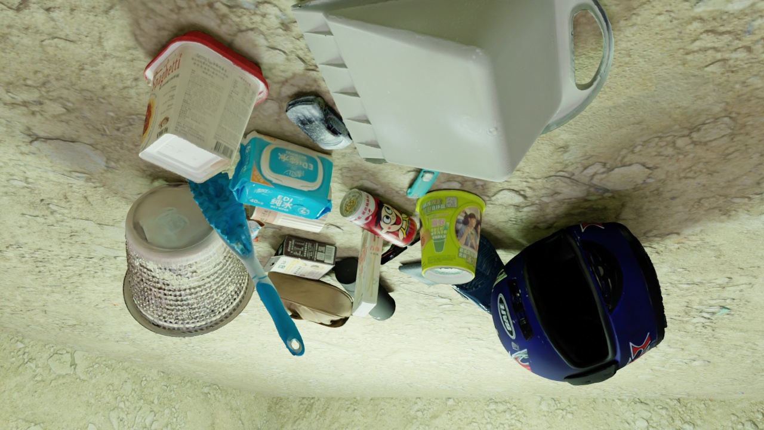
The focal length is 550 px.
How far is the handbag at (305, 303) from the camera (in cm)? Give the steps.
Edges: (269, 278), (351, 298)
Actual span across the view: about 18.7 cm
Span in pixels = sqrt((351 - 269)^2 + (298 - 278)^2) = 84 px
Distance from the camera = focal length * actual span / span in pixels = 550 * 18.7 / 84 = 122.4 cm
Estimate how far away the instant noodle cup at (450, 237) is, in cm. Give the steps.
Edges: (450, 189), (450, 284)
Actual span across the view: about 14.8 cm
Span in pixels = 284 - 189 = 95 px
Distance from the camera = focal length * actual span / span in pixels = 550 * 14.8 / 95 = 85.7 cm
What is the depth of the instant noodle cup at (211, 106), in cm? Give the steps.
Edges: (222, 43), (160, 167)
Actual span across the view: about 15.2 cm
Span in pixels = sqrt((222 - 160)^2 + (167 - 43)^2) = 139 px
Distance from the camera = focal length * actual span / span in pixels = 550 * 15.2 / 139 = 60.1 cm
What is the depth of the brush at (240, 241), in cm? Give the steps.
Edges: (207, 179), (298, 355)
Actual span across the view: about 28.4 cm
Span in pixels = sqrt((298 - 207)^2 + (355 - 179)^2) = 198 px
Distance from the camera = focal length * actual span / span in pixels = 550 * 28.4 / 198 = 78.9 cm
